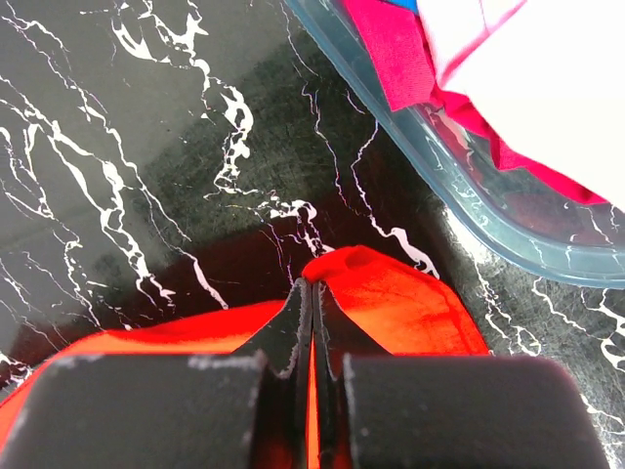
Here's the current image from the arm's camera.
the spot at pixel (565, 271) camera depth - 15.7 cm
the spot at pixel (58, 29) depth value - 23.5 cm
camera distance difference the spot at pixel (243, 248) vs the spot at pixel (280, 18) - 5.9 cm
camera range to the spot at pixel (99, 333) - 32.7 cm
